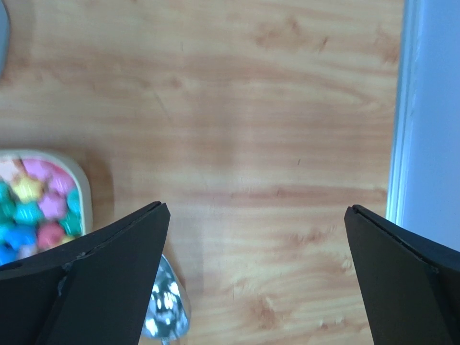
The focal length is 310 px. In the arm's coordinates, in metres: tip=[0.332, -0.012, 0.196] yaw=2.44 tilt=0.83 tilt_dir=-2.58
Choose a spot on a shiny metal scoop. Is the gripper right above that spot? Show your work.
Shiny metal scoop: at (166, 327)
Spot straight below the gripper: (203, 171)
Error right in the image ~ -0.043 m
Error up in the image ~ -0.160 m
Image right, in the arm's axes = (cos(yaw), sin(yaw)) = (cos(2.44), sin(2.44)) = (-0.764, 0.645)
Image up, in the arm's axes = (-sin(yaw), cos(yaw)) = (-0.645, -0.764)
Move = error right * image right + error up * image up = -0.043 * (-0.764, 0.645) + (-0.160) * (-0.645, -0.764) = (0.136, 0.095) m
Goal = tip + move = (0.332, -0.012) + (0.136, 0.095) = (0.468, 0.083) m
Length of the move = sqrt(0.136**2 + 0.095**2) = 0.166 m
Lined up (within 0.02 m)? 0.166 >= 0.02, so no
